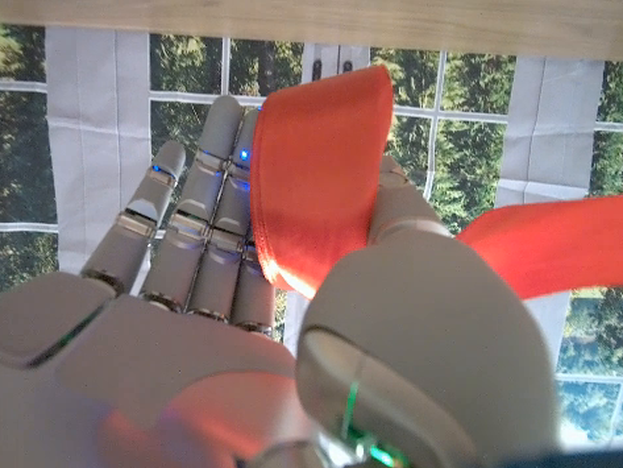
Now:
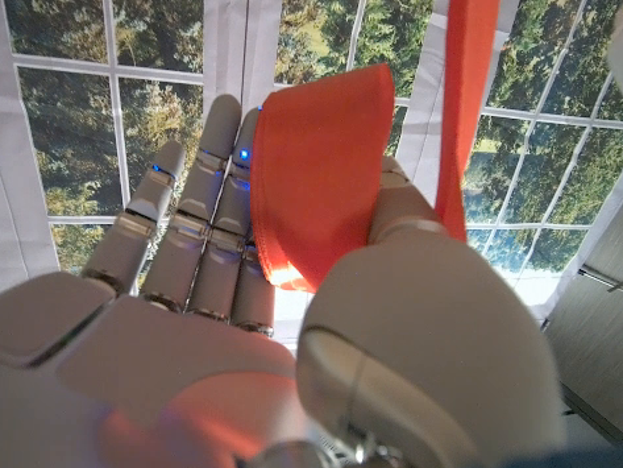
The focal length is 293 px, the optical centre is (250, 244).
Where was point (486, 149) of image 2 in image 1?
[589, 295]
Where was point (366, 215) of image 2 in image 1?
moved
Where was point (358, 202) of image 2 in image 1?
moved
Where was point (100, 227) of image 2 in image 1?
hidden
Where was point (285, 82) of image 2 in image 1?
hidden
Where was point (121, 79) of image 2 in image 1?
hidden
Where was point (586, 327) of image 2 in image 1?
out of view
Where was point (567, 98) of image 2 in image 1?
out of view
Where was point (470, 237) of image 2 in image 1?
[593, 392]
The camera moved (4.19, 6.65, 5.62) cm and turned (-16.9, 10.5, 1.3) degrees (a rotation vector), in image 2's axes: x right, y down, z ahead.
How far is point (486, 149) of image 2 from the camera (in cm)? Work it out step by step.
Same point in image 1: (589, 295)
Lens distortion: small, but non-square pixels can throw off triangulation
Depth ≈ 54.5 cm
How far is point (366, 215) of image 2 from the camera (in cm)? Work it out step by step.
Same point in image 1: it moved, so can't triangulate
Depth ≈ 9.5 cm
